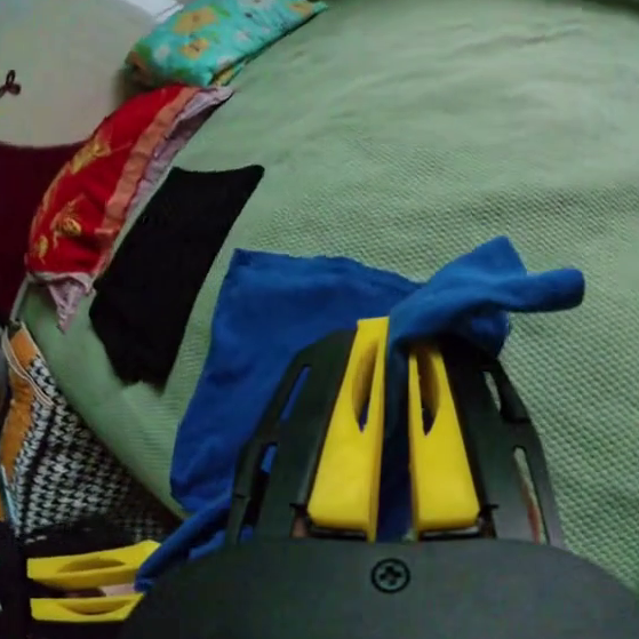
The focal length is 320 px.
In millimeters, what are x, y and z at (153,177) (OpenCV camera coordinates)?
(-389, -313, 659)

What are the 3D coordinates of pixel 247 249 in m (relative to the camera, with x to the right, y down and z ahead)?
(-0.096, -0.090, 0.418)

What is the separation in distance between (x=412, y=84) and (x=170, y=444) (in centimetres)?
64.5

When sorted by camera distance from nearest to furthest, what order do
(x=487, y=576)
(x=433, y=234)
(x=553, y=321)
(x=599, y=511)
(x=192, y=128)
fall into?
(x=487, y=576)
(x=599, y=511)
(x=553, y=321)
(x=433, y=234)
(x=192, y=128)

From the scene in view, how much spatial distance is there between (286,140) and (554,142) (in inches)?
15.90

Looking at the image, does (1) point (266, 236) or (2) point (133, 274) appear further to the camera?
(2) point (133, 274)

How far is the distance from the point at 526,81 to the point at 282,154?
1.347ft

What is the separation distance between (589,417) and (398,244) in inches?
10.11

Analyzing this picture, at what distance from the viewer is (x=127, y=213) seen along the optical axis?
0.630m

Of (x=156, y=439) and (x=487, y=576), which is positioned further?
(x=156, y=439)

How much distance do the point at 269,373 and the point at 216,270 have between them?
179 millimetres

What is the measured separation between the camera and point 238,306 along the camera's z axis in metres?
0.367

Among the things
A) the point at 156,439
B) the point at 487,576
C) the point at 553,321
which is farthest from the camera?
the point at 156,439

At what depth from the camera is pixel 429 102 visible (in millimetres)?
403

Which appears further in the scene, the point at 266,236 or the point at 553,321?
the point at 266,236

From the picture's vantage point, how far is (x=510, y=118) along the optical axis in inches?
13.25

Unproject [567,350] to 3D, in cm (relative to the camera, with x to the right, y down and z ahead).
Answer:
(21.5, 2.6, 22.2)

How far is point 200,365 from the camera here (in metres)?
0.399

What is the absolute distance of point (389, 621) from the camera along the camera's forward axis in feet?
0.117

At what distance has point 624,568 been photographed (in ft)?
0.422

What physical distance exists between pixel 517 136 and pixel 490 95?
11.3 centimetres

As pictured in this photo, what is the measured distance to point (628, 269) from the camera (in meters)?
0.213

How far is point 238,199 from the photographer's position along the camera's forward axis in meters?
0.462
